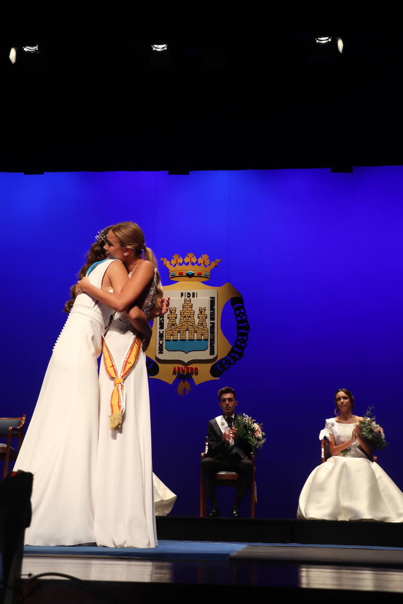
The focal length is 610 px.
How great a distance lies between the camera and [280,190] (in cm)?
715

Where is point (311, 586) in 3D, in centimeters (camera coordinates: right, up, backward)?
(25, -65, -140)

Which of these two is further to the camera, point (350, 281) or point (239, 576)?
point (350, 281)

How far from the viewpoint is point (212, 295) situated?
23.1ft

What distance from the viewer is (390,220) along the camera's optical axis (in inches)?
274

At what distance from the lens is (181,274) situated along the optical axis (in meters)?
7.07

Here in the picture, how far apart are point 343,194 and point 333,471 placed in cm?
324

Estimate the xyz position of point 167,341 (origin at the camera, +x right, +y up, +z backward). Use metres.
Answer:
(-0.39, -0.46, -7.01)

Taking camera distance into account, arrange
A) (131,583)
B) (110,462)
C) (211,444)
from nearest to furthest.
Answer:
(131,583)
(110,462)
(211,444)

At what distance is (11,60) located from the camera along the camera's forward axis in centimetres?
470

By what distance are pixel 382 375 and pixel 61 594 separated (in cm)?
575

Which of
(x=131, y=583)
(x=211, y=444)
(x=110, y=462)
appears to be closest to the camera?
(x=131, y=583)

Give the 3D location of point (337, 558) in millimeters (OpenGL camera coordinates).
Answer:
(540, -1022, -2438)

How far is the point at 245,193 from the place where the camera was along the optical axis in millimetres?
7168

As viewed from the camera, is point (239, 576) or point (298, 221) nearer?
point (239, 576)

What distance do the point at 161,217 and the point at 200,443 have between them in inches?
103

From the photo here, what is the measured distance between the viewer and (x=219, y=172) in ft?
23.7

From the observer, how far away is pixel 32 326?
704cm

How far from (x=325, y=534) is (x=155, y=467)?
250cm

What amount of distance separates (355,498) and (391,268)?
275 cm

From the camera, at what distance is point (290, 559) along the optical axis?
230cm

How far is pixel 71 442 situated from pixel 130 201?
16.1 feet

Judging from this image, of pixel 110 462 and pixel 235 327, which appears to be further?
pixel 235 327
